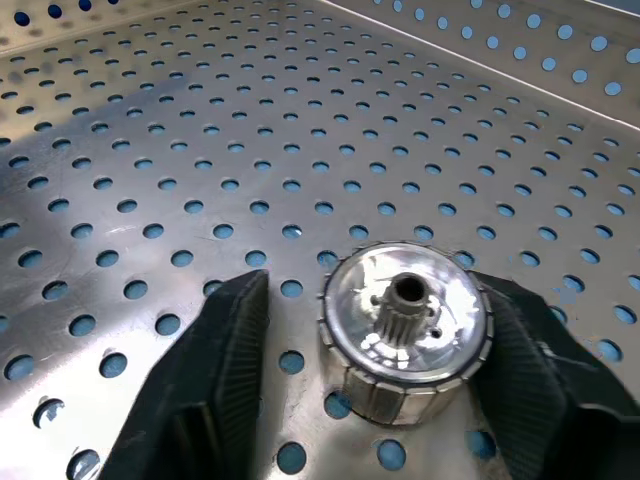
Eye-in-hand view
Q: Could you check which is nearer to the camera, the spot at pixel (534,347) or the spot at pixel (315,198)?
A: the spot at pixel (534,347)
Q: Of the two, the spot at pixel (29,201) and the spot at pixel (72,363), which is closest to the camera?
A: the spot at pixel (72,363)
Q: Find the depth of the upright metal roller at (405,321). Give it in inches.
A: 3.0 inches
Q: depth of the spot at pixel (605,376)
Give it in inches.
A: 2.5 inches
